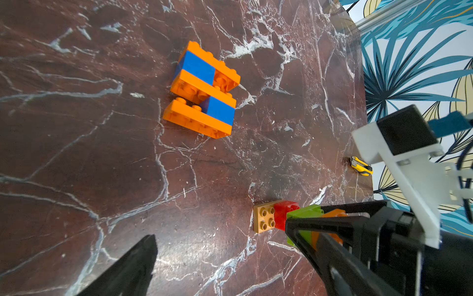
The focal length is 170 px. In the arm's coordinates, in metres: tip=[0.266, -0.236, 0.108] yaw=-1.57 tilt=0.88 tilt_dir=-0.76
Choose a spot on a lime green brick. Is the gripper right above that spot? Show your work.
Lime green brick: pixel (304, 212)
Going straight down, the gripper lands at: (177, 210)
Offset right in the image ≈ 0.124 m
Offset up in the image ≈ -0.009 m
Image right, in the arm's axes = (cos(yaw), sin(yaw)) = (cos(-1.57), sin(-1.57)) = (0.001, -1.000)
Image up, in the arm's axes = (-sin(yaw), cos(yaw)) = (1.000, 0.001)
Move = offset right × image right + offset up × image up = 0.124 × (0.001, -1.000) + (-0.009) × (1.000, 0.001) = (-0.009, -0.124) m
New position = tip + move = (0.266, -0.236) + (-0.009, -0.124) = (0.257, -0.360) m
Length of the move = √((-0.009)² + (-0.124)²) = 0.124 m
Lined up (within 0.02 m)? 0.124 ≥ 0.02, so no
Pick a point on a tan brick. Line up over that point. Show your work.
Tan brick: pixel (263, 219)
Going straight down, the gripper lands at: (177, 210)
Offset right in the image ≈ 0.115 m
Offset up in the image ≈ -0.025 m
Image right, in the arm's axes = (cos(yaw), sin(yaw)) = (cos(-1.57), sin(-1.57)) = (0.001, -1.000)
Image up, in the arm's axes = (-sin(yaw), cos(yaw)) = (1.000, 0.001)
Move = offset right × image right + offset up × image up = 0.115 × (0.001, -1.000) + (-0.025) × (1.000, 0.001) = (-0.025, -0.115) m
New position = tip + move = (0.266, -0.236) + (-0.025, -0.115) = (0.241, -0.351) m
Length of the move = √((-0.025)² + (-0.115)²) = 0.118 m
Lined up before the move (within 0.02 m)? 0.118 ≥ 0.02, so no
